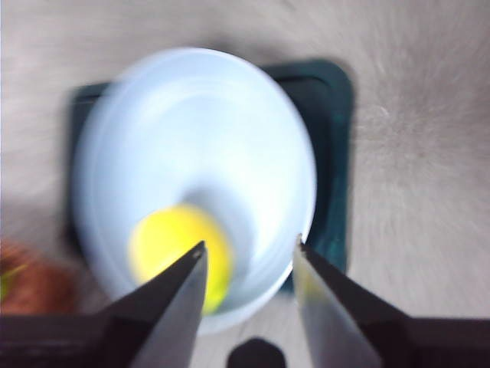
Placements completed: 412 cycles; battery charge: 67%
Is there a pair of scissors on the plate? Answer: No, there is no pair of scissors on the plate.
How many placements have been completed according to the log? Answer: 412 cycles.
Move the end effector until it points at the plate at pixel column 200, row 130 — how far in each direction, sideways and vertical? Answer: 1.6 inches left, 0.6 inches up
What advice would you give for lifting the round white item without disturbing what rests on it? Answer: Grip it by the rim and keep it level so that the yellow object does not roll or slide off.
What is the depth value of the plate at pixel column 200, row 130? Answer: ~10.3 inches
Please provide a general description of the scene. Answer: A white plate holding a rounded yellow object rests over a dark, tray-like item on a greyish surface. The dark fingers of a gripper extend into view from the bottom, and part of a reddish-brown object is visible at the left edge. The image is rather blurry.
